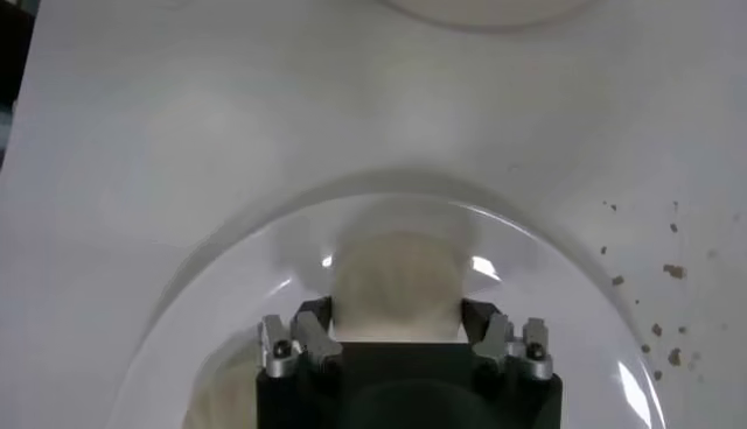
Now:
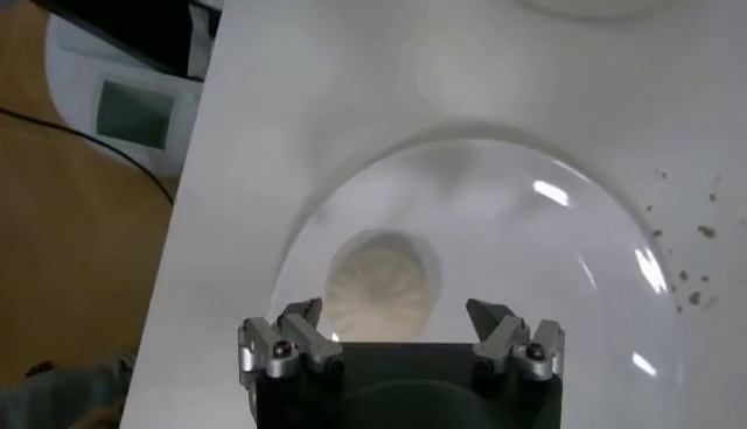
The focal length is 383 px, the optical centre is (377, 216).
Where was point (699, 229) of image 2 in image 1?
[665, 268]
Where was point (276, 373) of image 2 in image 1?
on the gripper
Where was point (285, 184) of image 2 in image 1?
[131, 276]
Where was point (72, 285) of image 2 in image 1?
out of view
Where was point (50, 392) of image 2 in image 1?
out of view
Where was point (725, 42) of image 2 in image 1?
[654, 47]
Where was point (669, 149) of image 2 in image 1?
[615, 176]
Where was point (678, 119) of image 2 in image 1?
[620, 139]
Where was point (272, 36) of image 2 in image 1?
[103, 83]
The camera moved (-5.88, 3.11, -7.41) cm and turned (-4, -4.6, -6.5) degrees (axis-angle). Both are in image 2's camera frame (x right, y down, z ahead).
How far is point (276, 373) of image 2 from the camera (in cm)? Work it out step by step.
Same point in image 1: it moves with the camera, so can't triangulate
Depth ~ 14.4 cm
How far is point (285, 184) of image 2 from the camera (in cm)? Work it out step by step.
Same point in image 1: (131, 276)
Lens distortion: small
Without the rotation = (131, 276) rotated by (4, 4.6, 6.5) degrees = (170, 222)
Disparity in x = 170 - 285 = -115 px
Pixels from centre = 170 - 377 = -207 px
Depth = (focal length * move right - pixels from centre * move ahead) / disparity = (383 * (-5.88) - (-207) * (-7.41)) / (-115) = (-2252.04 - 1533.87) / (-115) = -3785.91 / (-115) = 32.9 cm
